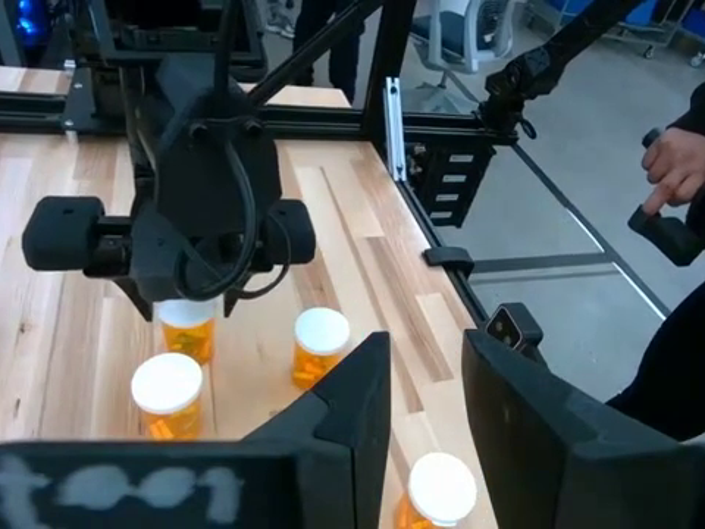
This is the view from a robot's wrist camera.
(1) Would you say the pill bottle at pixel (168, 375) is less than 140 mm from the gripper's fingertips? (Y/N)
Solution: N.
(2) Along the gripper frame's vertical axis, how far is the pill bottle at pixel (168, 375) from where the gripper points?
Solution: Down by 127 mm.
